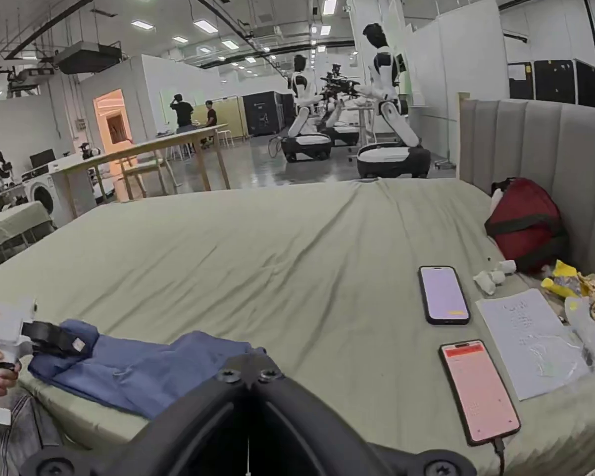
Can you tell me whether the point at (12, 280) or the point at (372, 74) is closer to the camera?
The point at (12, 280).
Can you tell me whether the point at (468, 193) or the point at (475, 391) is closer to the camera?
The point at (475, 391).
Can you tell me whether the point at (313, 386) or the point at (300, 160) is closer to the camera?
The point at (313, 386).
What depth does the camera see the point at (443, 93) at, in cm?
About 279.6 cm.
